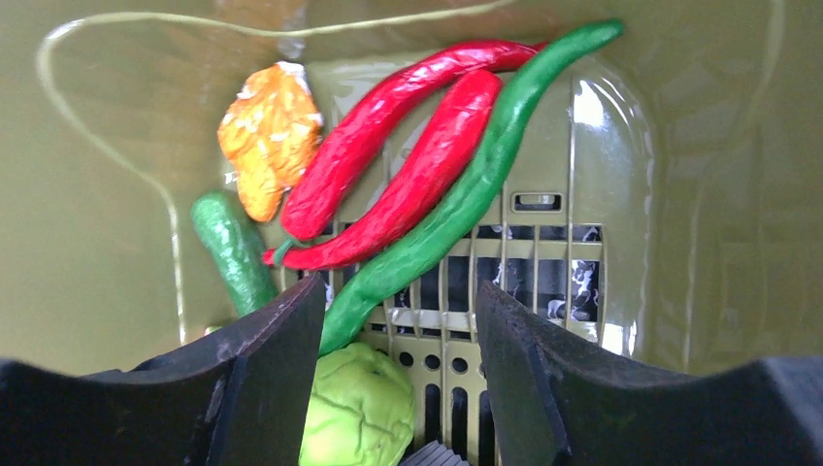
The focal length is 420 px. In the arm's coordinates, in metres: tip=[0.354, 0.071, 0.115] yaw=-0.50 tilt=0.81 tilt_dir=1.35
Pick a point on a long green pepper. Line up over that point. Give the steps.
Long green pepper: pixel (410, 257)
Going straight down, the gripper lands at: (433, 264)
Offset right in the image: about -0.012 m
Offset up in the image: about 0.003 m
Image right, in the arm's axes = (cos(yaw), sin(yaw)) = (cos(-0.50), sin(-0.50)) = (0.878, -0.479)
Image up, in the arm's axes = (-sin(yaw), cos(yaw)) = (0.479, 0.878)
Move = offset right * image right + offset up * image up = -0.012 * (0.878, -0.479) + 0.003 * (0.479, 0.878) = (-0.009, 0.008) m
Target = tip + move = (0.354, 0.071) + (-0.009, 0.008) = (0.345, 0.079) m
Length of the move = sqrt((-0.009)^2 + 0.008^2) = 0.012 m
Lined up already (within 0.02 m)? 0.012 < 0.02, so yes
